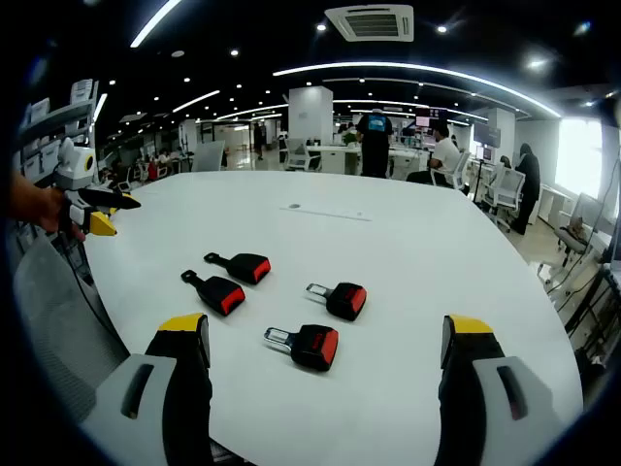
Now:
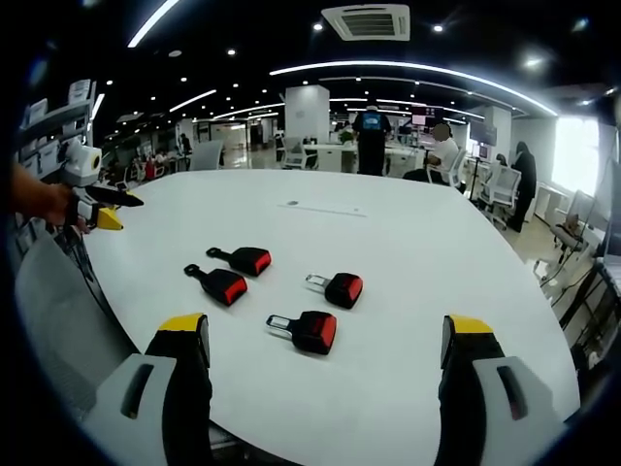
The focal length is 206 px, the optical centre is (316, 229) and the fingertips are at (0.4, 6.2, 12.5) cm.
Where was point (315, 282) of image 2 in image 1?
[317, 291]
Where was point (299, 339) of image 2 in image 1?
[298, 355]
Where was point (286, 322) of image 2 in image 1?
[285, 336]
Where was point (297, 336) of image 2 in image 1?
[296, 351]
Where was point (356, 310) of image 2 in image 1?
[359, 322]
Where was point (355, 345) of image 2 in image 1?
[357, 359]
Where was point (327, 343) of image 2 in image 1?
[327, 359]
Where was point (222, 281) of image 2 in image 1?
[219, 289]
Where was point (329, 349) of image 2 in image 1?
[329, 366]
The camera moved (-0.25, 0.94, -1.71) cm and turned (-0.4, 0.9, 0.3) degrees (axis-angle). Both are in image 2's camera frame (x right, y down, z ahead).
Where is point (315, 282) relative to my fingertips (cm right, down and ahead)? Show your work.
In image 1: (317, 291)
Lens distortion: small
Without the rotation = (317, 291) rotated by (0.4, -0.9, -0.3) degrees = (314, 289)
Shift in y = 289 − 282 = 7 px, too small to triangulate
Depth by eye ≈ 32.9 cm
Right of the camera = (x − centre x) × depth / focal length = (315 − 316) × 32.9 / 206 = -0.2 cm
Down from the camera = (y − centre y) × depth / focal length = (282 − 229) × 32.9 / 206 = 8.5 cm
From the fingertips = (right, down, depth) − fingertips = (-0.2, 8.5, 32.9) − (0.4, 6.2, 12.5) = (-0.6, 2.3, 20.4) cm
Between the fingers? no
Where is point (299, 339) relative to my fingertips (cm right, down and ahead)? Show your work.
In image 1: (298, 355)
Lens distortion: too large to triangulate
Depth by eye ≈ 21.5 cm
Right of the camera ≈ -2.0 cm
Down from the camera ≈ 12.9 cm
From the fingertips = (right, down, depth) − fingertips = (-2.0, 12.9, 21.5) − (0.4, 6.2, 12.5) = (-2.4, 6.7, 9.0) cm
Between the fingers? no
